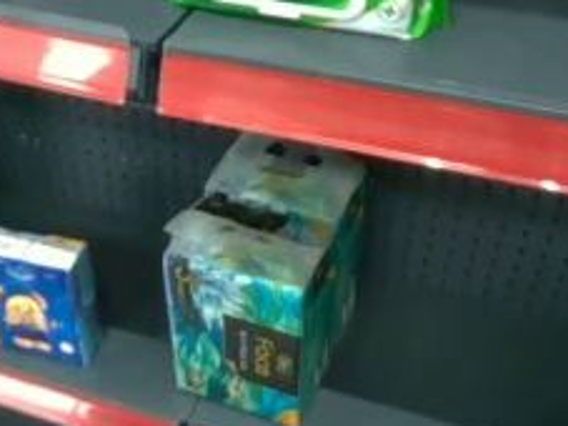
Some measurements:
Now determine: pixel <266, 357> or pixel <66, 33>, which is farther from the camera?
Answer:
pixel <266, 357>
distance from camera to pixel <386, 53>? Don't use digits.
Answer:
fifty-five centimetres
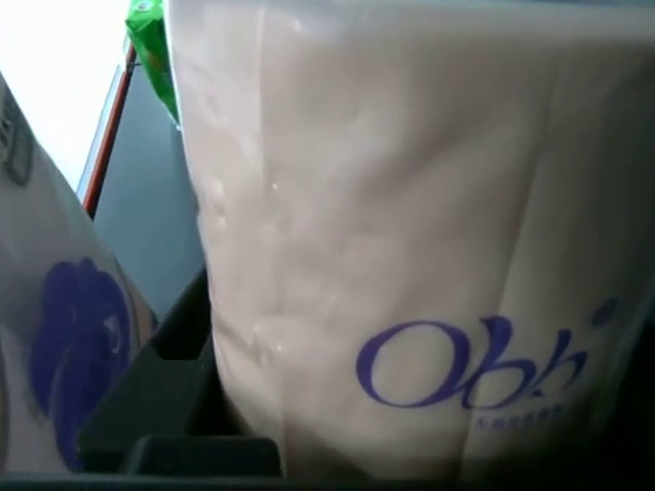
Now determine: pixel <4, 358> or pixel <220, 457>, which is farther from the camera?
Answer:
pixel <4, 358>
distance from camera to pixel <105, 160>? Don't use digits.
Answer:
forty-one centimetres
